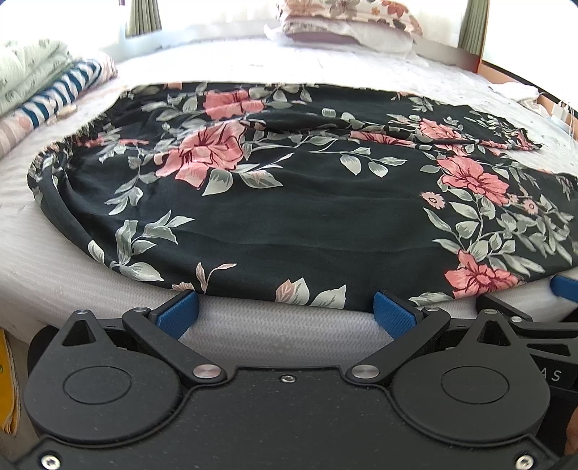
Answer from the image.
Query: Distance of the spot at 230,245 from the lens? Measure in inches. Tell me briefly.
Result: Relative to the camera, the spot at 230,245 sits at a depth of 6.8 in.
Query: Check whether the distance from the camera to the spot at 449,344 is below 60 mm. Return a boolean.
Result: false
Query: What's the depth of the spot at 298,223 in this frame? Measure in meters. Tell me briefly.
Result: The spot at 298,223 appears at a camera distance of 0.193 m.
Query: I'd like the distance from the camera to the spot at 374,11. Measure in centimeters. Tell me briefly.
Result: The distance between the lens and the spot at 374,11 is 91.0 cm.
